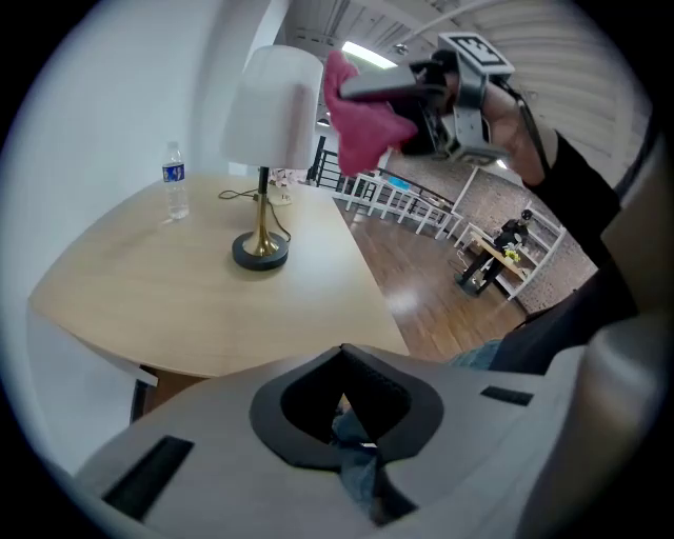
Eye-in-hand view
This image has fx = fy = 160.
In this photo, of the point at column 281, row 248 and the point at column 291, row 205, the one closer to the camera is the point at column 281, row 248.
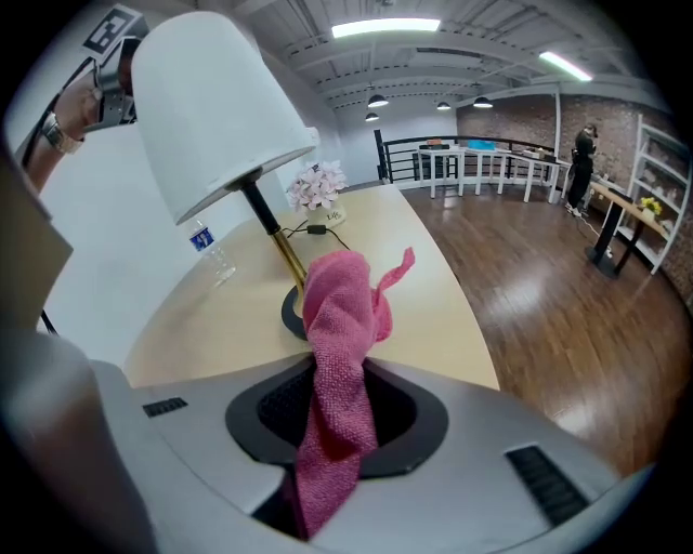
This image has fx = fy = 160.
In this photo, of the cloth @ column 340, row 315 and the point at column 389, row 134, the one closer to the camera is the cloth @ column 340, row 315.
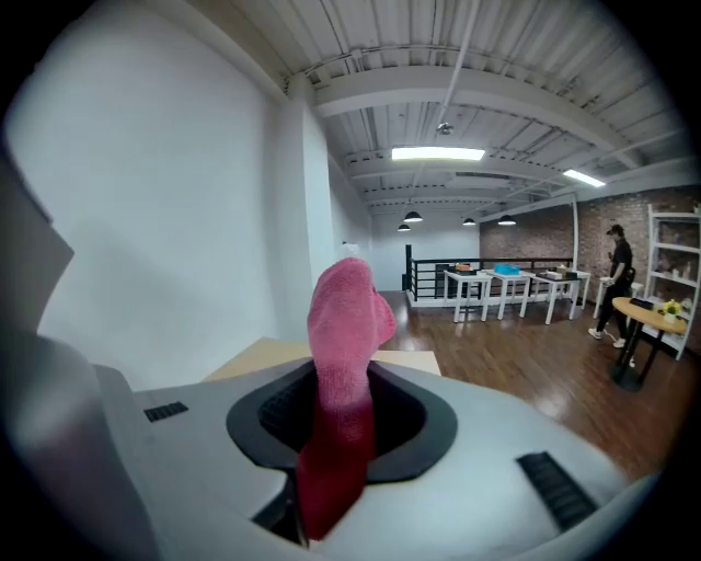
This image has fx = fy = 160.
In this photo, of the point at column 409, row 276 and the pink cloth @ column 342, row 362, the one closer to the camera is the pink cloth @ column 342, row 362.
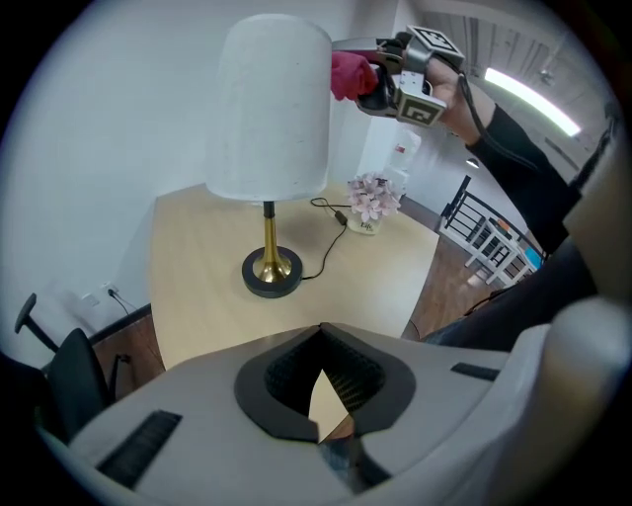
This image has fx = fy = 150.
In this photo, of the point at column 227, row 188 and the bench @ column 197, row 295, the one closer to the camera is the point at column 227, row 188.
